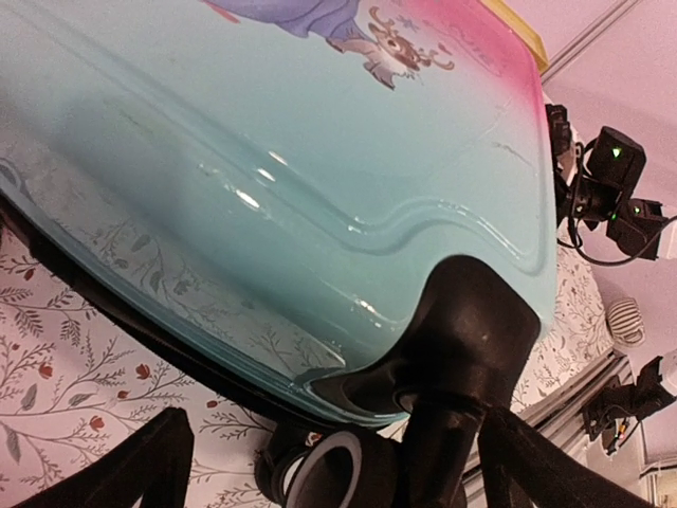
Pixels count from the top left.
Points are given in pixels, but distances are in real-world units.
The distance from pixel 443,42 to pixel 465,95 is 5.0cm.
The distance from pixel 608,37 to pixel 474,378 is 100.6cm.
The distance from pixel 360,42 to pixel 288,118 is 6.7cm.
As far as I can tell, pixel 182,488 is 8.2cm from the camera.
